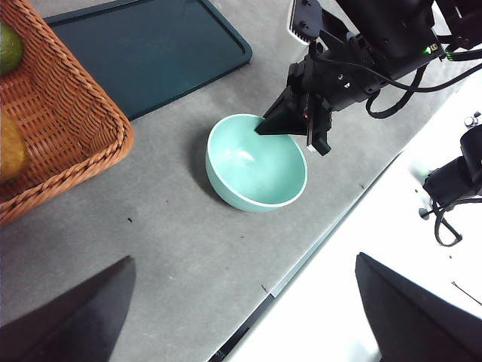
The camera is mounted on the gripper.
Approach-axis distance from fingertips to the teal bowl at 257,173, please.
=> 30.1 cm
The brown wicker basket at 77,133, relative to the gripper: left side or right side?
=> left
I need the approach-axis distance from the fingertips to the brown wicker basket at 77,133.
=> 24.1 cm
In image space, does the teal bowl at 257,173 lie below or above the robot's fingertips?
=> above
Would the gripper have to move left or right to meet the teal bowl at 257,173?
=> right
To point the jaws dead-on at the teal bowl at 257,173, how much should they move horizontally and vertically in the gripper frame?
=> right by 1.2 cm, then down by 7.0 cm
